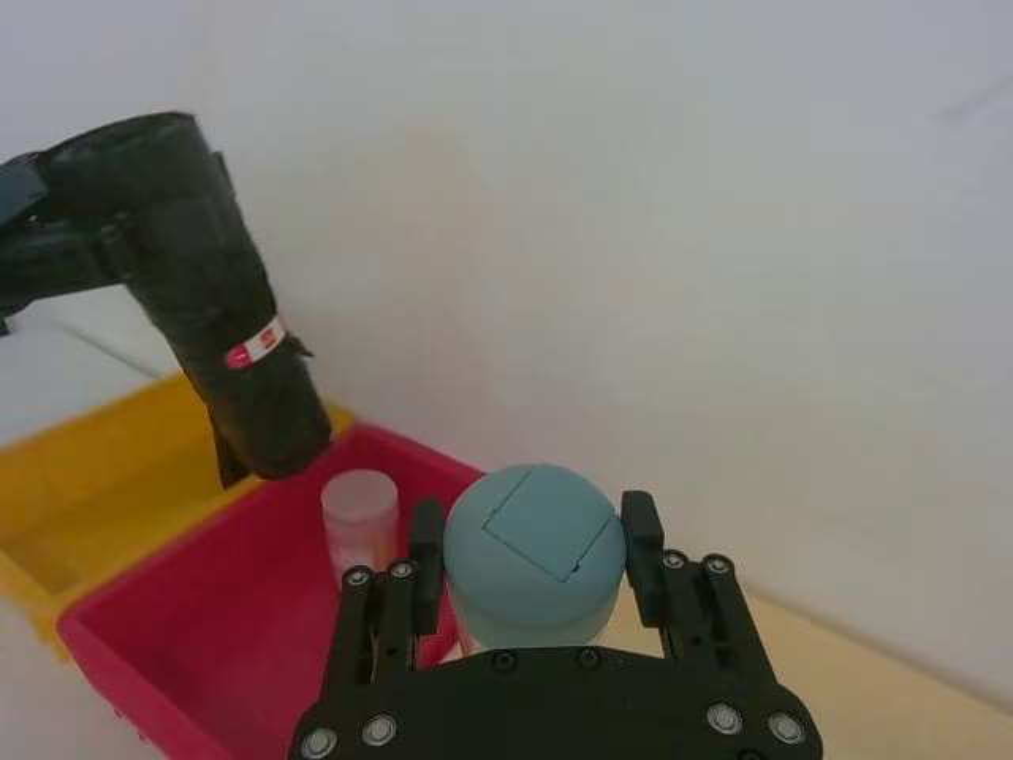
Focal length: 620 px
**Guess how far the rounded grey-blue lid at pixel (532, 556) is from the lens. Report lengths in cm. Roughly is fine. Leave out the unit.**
15

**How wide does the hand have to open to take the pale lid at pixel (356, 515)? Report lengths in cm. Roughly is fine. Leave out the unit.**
5

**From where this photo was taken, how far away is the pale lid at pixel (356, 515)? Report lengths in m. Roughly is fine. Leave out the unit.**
0.39

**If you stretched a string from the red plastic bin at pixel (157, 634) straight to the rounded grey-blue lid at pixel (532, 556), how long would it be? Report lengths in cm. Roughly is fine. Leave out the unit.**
33

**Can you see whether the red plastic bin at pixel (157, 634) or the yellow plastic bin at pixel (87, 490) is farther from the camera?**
yellow plastic bin

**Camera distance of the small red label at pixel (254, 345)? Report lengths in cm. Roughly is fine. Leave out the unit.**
25

